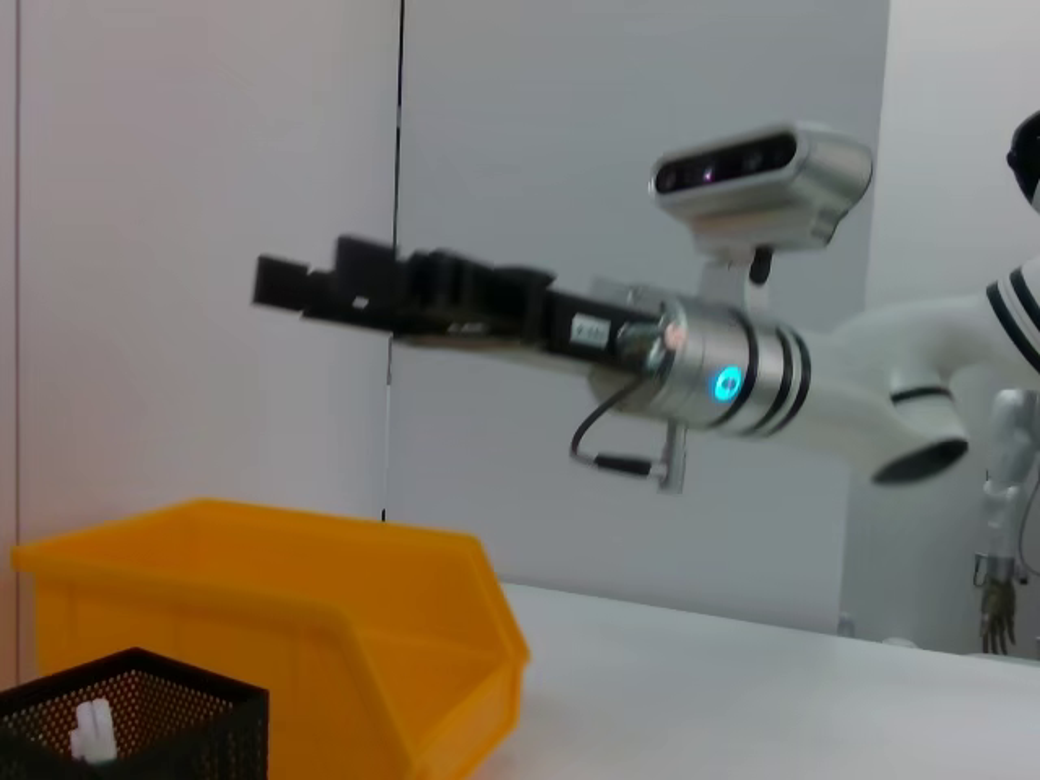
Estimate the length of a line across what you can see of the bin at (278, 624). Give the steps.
True span ≈ 24.1 cm
Edges: (34, 610), (522, 677)
Apparent span = √((522 - 34)² + (677 - 610)²) = 493 px
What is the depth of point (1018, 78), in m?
2.319
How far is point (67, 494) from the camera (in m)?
0.567
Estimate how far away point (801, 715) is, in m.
0.616
